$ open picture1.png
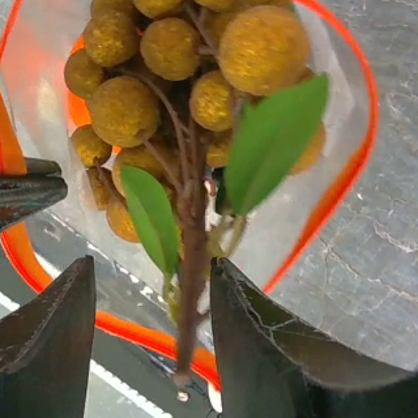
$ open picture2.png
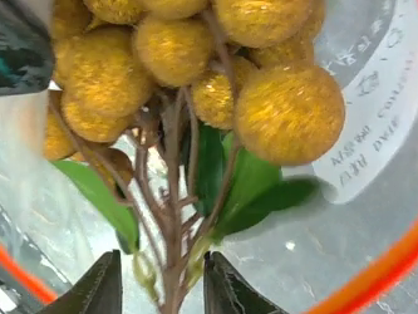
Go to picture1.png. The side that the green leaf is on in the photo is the right.
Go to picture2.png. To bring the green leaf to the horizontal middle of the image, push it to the right.
